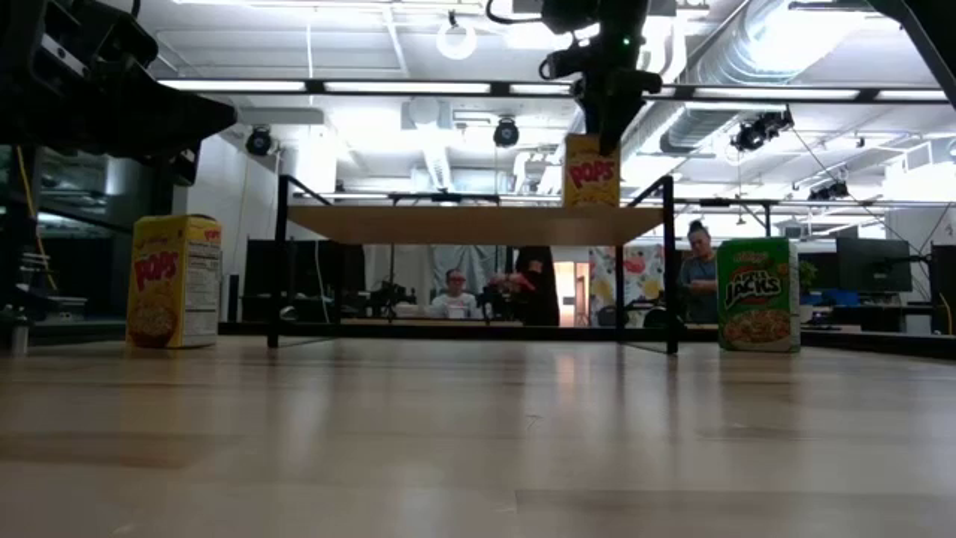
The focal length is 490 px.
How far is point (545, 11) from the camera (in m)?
0.643
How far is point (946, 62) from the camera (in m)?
0.413
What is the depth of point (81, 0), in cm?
36.9
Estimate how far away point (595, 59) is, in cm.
59.3
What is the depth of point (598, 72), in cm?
59.7
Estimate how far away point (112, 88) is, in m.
0.344
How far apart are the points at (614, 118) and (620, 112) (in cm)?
1.0
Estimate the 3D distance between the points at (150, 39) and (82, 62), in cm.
6.9
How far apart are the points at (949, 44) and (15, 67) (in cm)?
68.4
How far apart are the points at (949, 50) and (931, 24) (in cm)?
2.8
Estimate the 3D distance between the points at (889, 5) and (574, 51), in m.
0.297
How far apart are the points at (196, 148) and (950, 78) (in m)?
0.677
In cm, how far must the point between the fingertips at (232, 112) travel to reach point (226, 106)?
0.6
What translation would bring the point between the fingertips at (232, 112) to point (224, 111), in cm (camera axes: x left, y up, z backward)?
0.3, -0.1, 0.5
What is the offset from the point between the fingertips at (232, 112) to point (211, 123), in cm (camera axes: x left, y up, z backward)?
1.4, -0.9, 0.4
